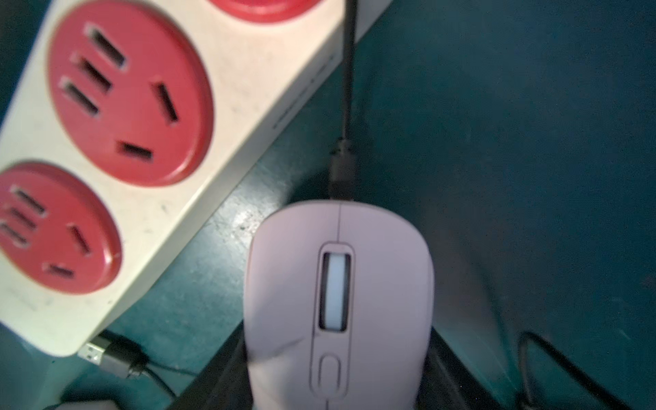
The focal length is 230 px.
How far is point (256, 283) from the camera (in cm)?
6.8
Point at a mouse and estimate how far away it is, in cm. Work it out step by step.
Location: (340, 276)
Edges: (243, 304), (432, 304)
Span in pixels = 432 - 243 = 189 px
True span ≈ 5.6 cm
Depth = focal length * true span / span in pixels = 230 * 5.6 / 189 = 6.8 cm
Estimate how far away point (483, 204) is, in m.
0.080
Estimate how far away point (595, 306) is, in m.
0.088
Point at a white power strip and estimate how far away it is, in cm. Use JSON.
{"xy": [267, 64], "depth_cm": 4.9}
